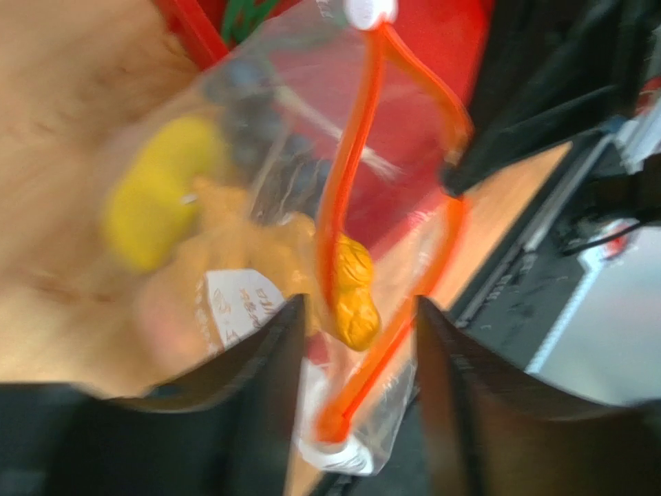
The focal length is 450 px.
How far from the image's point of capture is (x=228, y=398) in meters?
0.069

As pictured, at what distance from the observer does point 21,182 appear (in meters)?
0.325

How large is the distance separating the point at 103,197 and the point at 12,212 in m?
0.057

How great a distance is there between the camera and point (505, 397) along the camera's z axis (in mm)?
69

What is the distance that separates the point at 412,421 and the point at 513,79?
0.396 metres

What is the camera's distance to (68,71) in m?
0.337

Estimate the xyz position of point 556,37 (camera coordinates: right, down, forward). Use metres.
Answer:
(0.083, -0.077, 0.158)

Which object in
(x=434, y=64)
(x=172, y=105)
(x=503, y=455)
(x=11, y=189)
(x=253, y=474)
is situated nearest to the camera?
(x=503, y=455)

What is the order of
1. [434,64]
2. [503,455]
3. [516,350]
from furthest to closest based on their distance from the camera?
1. [516,350]
2. [434,64]
3. [503,455]

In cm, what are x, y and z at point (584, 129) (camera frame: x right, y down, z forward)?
(11.9, -5.5, 20.0)

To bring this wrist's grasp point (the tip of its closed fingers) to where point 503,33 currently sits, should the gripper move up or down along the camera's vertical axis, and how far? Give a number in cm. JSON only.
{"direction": "up", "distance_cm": 10.6}

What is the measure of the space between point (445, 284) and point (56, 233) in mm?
370

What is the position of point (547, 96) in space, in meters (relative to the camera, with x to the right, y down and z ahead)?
(0.091, -0.063, 0.180)

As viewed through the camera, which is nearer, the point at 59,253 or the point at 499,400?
the point at 499,400

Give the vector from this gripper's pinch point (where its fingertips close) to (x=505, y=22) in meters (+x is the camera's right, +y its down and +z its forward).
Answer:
(0.059, -0.110, 0.024)

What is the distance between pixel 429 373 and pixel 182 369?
30.8cm

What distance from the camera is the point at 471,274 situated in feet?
1.690

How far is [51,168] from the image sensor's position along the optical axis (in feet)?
1.092

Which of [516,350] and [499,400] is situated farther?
[516,350]

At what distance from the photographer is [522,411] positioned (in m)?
0.058

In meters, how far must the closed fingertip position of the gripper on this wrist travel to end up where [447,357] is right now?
0.059

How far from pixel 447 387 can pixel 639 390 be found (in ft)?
2.560

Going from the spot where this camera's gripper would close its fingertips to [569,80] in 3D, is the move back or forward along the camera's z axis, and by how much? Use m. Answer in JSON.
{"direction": "forward", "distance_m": 0.032}

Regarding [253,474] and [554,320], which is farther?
[554,320]

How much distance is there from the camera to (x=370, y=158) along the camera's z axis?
0.442 m

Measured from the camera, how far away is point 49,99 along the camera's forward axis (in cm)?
33.2

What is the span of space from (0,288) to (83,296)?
0.049 m
